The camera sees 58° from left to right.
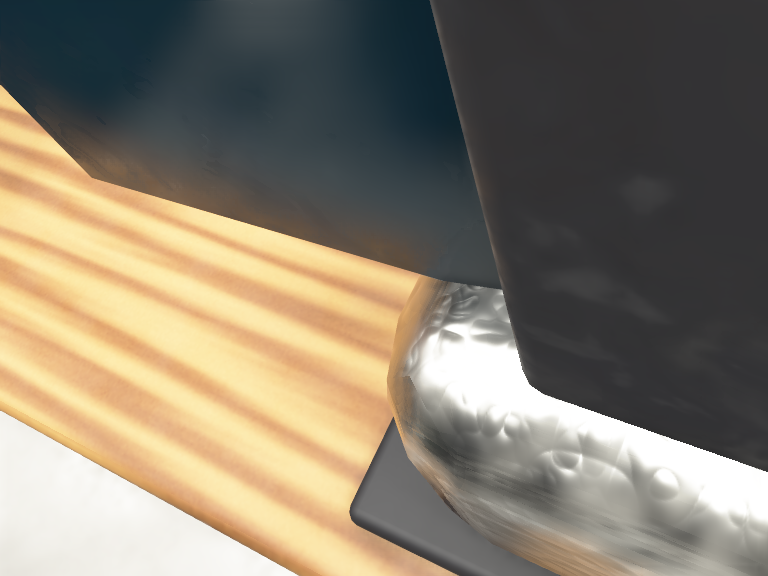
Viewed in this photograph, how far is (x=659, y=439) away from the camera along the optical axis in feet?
0.79

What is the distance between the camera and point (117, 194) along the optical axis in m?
0.70

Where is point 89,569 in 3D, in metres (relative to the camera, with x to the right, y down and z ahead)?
(-0.574, 0.549, 1.358)

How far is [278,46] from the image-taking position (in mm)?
208

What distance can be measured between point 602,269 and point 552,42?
0.07m

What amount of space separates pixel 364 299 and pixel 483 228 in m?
0.32

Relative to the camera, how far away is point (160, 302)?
616mm

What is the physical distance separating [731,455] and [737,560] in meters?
0.04

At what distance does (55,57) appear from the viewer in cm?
28.3

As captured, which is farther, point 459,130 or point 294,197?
point 294,197

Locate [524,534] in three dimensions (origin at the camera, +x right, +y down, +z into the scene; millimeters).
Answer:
(61, 108, 304)

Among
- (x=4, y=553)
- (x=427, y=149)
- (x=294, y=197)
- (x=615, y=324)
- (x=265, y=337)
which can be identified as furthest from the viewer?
(x=4, y=553)

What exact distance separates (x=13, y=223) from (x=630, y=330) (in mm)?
706

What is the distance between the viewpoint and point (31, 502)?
4.820 ft

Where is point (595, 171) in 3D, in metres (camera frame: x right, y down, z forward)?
(0.041, -0.023, 0.136)

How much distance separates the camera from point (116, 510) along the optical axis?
55.37 inches

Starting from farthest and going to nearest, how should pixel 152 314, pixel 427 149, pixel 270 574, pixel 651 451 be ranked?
1. pixel 270 574
2. pixel 152 314
3. pixel 651 451
4. pixel 427 149

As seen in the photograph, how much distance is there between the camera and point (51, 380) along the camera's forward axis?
0.60 m

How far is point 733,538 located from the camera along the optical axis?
0.761ft

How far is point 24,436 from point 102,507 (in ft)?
0.97

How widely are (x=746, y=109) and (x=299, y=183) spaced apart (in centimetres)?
19.6

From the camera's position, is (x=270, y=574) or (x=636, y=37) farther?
(x=270, y=574)

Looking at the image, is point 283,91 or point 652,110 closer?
point 652,110
